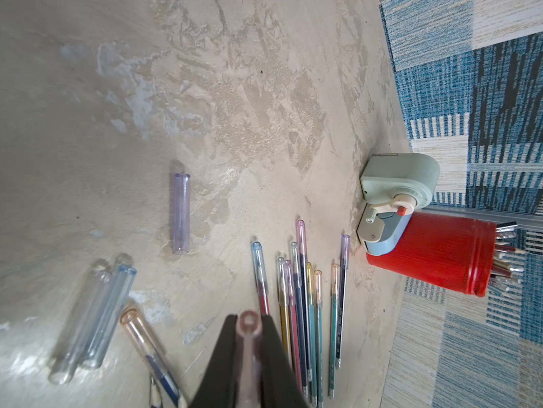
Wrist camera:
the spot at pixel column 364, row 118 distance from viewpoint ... 35.4 centimetres
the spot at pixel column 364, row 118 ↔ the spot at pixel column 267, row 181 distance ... 23.1 centimetres
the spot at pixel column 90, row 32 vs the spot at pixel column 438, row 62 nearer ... The spot at pixel column 90, row 32
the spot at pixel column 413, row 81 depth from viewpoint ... 47.8 centimetres
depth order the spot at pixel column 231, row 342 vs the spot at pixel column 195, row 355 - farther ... The spot at pixel column 195, row 355
